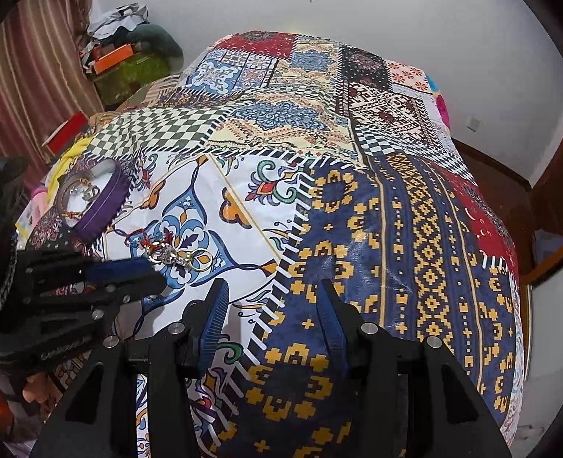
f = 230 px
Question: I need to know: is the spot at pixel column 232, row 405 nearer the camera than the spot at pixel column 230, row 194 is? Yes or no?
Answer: yes

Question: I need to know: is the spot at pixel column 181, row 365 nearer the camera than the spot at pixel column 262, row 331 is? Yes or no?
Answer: yes

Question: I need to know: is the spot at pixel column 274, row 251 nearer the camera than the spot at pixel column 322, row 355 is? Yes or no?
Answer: no

